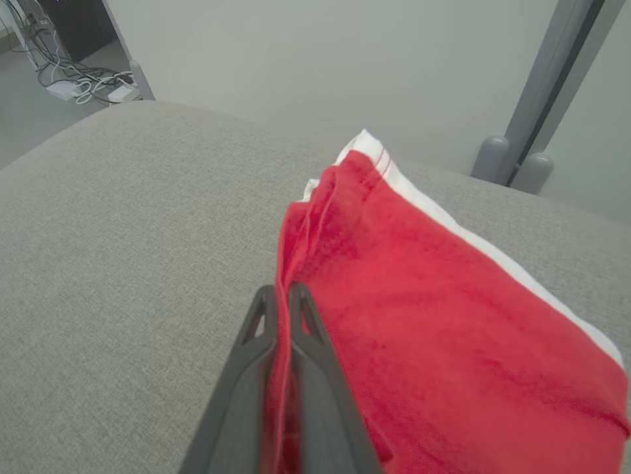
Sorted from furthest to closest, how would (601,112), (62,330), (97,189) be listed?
(601,112) → (97,189) → (62,330)

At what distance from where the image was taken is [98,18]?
174.6 cm

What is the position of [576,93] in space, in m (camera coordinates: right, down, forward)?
(0.334, -0.184, 0.463)

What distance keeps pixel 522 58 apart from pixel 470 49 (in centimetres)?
6.8

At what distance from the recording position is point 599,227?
10.54 inches

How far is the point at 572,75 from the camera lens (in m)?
0.454

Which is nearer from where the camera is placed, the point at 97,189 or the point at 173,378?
the point at 173,378

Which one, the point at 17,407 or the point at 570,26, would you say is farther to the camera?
the point at 570,26

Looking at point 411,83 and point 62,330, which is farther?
point 411,83

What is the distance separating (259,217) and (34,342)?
0.635ft

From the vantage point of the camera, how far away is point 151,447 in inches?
6.25

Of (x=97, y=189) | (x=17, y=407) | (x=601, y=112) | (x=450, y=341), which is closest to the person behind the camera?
(x=450, y=341)

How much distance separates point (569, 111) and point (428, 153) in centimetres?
20.9

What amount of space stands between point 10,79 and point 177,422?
258.1 cm

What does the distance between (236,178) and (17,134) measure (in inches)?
65.21

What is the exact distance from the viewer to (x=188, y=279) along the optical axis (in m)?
0.231

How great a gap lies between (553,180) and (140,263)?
0.598 meters

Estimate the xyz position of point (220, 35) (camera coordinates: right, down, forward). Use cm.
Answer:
(-20.6, -43.2, 70.5)

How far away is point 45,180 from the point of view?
1.126 feet

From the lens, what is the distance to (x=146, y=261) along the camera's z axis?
0.807 ft

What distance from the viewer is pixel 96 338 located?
202 mm

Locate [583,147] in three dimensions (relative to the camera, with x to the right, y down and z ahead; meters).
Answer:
(0.370, -0.124, 0.496)

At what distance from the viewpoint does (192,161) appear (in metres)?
0.343
